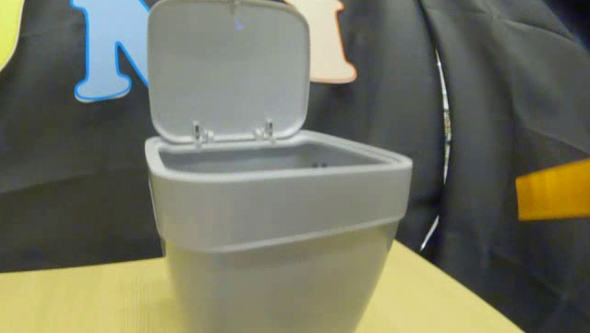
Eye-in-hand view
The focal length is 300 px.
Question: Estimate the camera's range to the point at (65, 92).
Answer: Around 65.8 cm.

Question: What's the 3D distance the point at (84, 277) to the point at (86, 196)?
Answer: Around 29.3 cm.

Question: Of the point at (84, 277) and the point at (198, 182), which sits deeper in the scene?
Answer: The point at (84, 277).

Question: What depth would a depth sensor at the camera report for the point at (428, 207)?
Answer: Around 117.8 cm.

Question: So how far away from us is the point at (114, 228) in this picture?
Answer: Around 79.5 cm.

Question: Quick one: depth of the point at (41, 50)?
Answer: Around 59.0 cm.

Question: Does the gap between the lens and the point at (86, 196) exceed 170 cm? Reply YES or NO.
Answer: NO.

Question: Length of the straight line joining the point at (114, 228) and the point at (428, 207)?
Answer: Around 122.0 cm.

